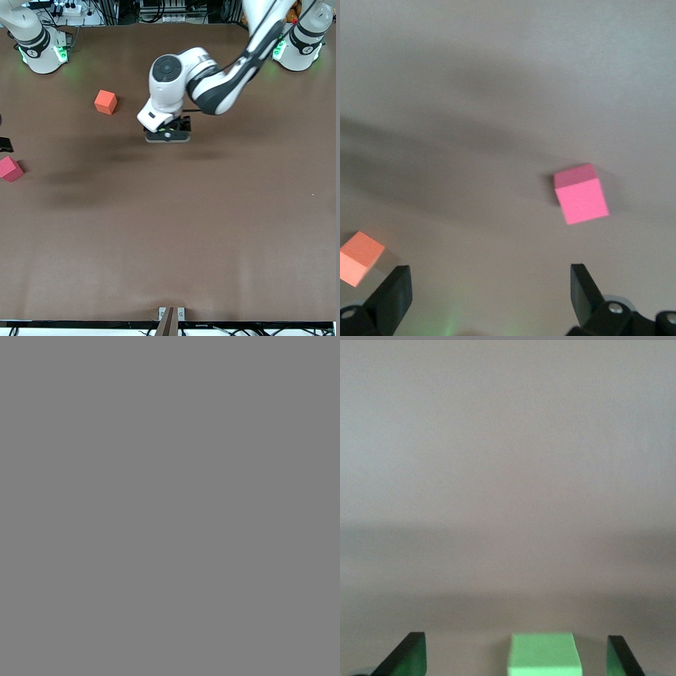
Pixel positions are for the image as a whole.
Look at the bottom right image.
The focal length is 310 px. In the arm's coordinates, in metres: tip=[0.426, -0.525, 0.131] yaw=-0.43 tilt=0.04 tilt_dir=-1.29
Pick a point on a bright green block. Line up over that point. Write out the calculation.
Bright green block: at (545, 673)
Going straight down, the gripper lands at: (521, 581)
Error right in the image ≈ 0.019 m
Error up in the image ≈ -0.061 m
Image right, in the arm's axes = (cos(yaw), sin(yaw)) = (cos(-0.43), sin(-0.43)) = (0.909, -0.417)
Image up, in the arm's axes = (-sin(yaw), cos(yaw)) = (0.417, 0.909)
Move = error right × image right + error up × image up = 0.019 × (0.909, -0.417) + (-0.061) × (0.417, 0.909) = (-0.008, -0.063) m
Target = tip + move = (0.426, -0.525) + (-0.008, -0.063) = (0.418, -0.588) m
Length of the move = √((-0.008)² + (-0.063)²) = 0.064 m
Lined up to begin with (within 0.02 m)? 0.064 ≥ 0.02, so no
